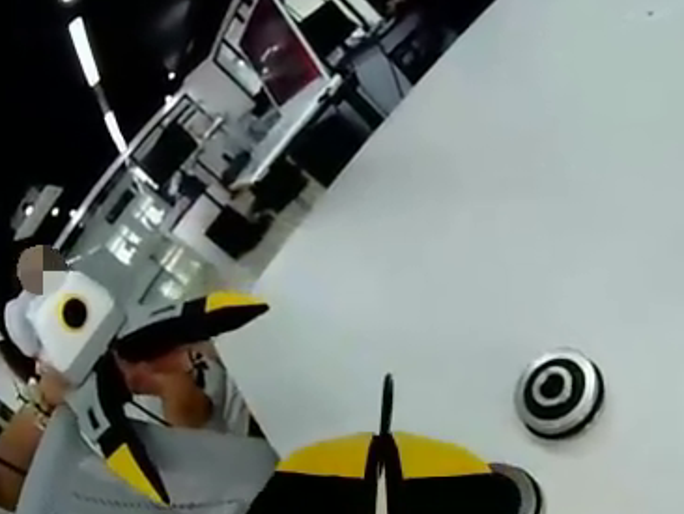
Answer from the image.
how far is pixel (154, 328) from pixel (210, 187) in real life
Answer: 3.741 m
By what amount is pixel (210, 187) deeper than pixel (378, 195)?
Answer: 3.269 m
the depth at pixel (326, 73)?
Answer: 0.670 m
